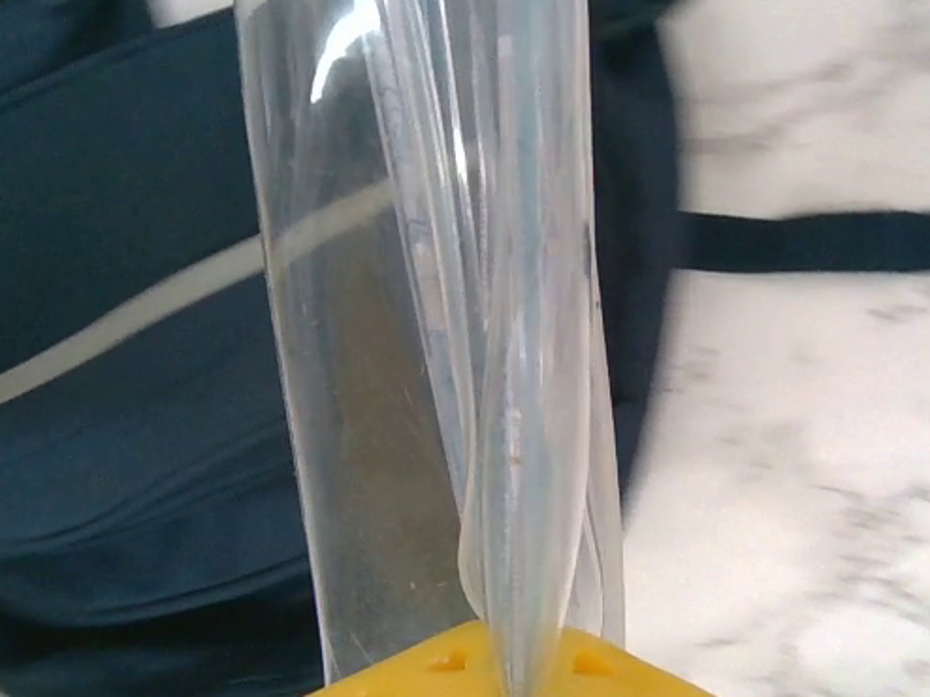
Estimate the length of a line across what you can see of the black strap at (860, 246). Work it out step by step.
Actual span: about 2.4 cm
Edge pixels: (860, 212), (861, 272)
Apparent span = sqrt((861 - 860)^2 + (272 - 212)^2) = 60 px
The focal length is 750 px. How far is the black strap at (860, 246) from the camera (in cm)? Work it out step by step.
Distance from the camera = focal length * actual span / apparent span = 750 * 2.4 / 60 = 30.0 cm
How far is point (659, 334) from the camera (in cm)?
24.2
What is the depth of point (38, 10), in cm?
30.5
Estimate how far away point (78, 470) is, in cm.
23.8
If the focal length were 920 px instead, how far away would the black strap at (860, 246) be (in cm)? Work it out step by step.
Distance from the camera = focal length * actual span / apparent span = 920 * 2.4 / 60 = 36.8 cm
